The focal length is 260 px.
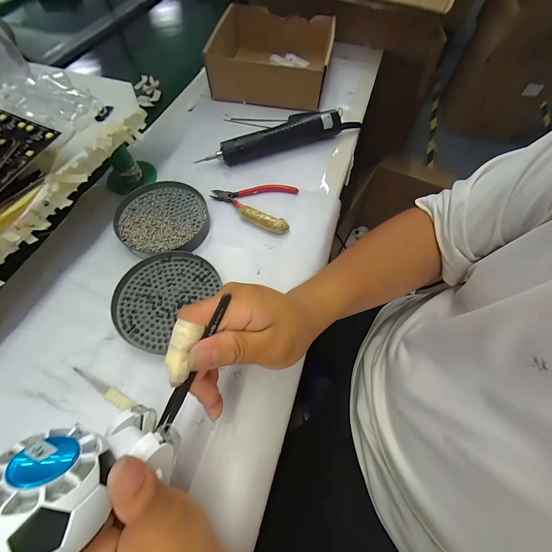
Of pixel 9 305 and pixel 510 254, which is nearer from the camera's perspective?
pixel 510 254

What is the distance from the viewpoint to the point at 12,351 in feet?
0.88

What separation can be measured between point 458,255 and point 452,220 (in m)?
0.04

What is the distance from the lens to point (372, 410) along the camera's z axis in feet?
1.10

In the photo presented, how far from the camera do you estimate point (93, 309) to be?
28.9 centimetres

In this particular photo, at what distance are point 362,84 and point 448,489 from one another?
77.7cm

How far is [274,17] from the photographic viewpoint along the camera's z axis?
1.577ft

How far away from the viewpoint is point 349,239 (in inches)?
49.45

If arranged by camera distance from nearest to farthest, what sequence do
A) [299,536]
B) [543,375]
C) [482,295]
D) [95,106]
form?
[543,375], [482,295], [95,106], [299,536]

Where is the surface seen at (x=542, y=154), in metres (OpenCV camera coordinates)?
(0.221, -0.101, 0.216)

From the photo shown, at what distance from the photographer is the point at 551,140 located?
21.8cm

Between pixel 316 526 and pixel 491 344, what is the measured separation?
37.7cm

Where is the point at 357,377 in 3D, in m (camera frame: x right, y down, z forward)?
(0.119, 0.150, 0.384)

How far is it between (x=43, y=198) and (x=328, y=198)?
0.33 metres

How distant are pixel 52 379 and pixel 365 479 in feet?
1.30

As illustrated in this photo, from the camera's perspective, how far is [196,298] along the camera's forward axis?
290 mm

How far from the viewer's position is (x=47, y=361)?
26.1 cm

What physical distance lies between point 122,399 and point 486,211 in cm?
39.0

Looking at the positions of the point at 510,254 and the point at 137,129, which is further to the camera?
the point at 137,129

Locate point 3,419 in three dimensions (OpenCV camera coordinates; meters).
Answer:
(-0.247, 0.130, 0.236)

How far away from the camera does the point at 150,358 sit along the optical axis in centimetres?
26.7

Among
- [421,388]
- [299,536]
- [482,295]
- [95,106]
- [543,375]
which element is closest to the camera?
[543,375]

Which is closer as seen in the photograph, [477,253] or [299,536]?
[477,253]
